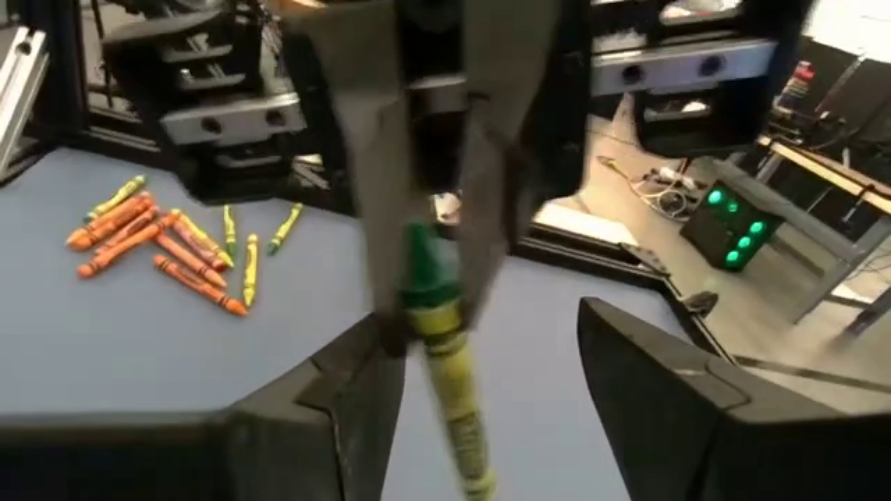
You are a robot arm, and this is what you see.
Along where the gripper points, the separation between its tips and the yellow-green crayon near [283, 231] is 33 cm.
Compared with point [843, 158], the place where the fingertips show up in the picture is lower.
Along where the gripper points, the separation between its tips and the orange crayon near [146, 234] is 26 cm.
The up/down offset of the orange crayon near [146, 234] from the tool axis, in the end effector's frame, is 7 cm down.
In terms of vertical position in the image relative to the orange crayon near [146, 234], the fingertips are further down.
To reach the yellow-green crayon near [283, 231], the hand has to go left.
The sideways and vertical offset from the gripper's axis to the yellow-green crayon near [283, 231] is 17 cm to the left and 9 cm down.
